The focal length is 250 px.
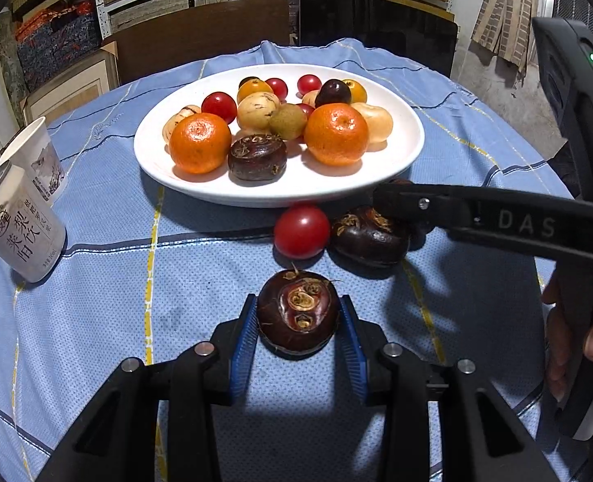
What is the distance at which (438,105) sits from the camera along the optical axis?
293 mm

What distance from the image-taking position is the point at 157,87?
0.331 m

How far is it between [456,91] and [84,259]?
573 mm

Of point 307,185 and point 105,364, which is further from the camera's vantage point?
point 307,185

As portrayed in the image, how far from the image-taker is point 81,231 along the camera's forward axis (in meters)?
0.150

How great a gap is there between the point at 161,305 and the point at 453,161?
281 millimetres

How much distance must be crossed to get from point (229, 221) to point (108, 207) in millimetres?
116

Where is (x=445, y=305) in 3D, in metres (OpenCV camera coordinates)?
(0.091, 0.039, 0.130)

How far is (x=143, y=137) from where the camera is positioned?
169 mm

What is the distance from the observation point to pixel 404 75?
0.362 metres

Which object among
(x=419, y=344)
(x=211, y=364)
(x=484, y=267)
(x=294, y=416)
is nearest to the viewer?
(x=211, y=364)

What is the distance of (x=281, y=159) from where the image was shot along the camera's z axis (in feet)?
0.537

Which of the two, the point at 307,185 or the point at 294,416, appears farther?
the point at 307,185

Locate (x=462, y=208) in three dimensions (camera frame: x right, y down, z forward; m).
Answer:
(0.061, -0.012, 0.077)

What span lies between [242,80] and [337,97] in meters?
0.129

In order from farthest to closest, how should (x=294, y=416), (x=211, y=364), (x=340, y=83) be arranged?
(x=340, y=83), (x=294, y=416), (x=211, y=364)

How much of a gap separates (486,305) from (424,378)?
11.1 centimetres

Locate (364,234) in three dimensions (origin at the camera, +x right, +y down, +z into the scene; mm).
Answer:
(36, -3, 128)

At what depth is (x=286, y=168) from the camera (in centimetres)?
17.9

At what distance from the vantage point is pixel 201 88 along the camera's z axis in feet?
0.795

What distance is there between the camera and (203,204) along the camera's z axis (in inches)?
6.58

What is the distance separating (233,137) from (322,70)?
0.554 feet
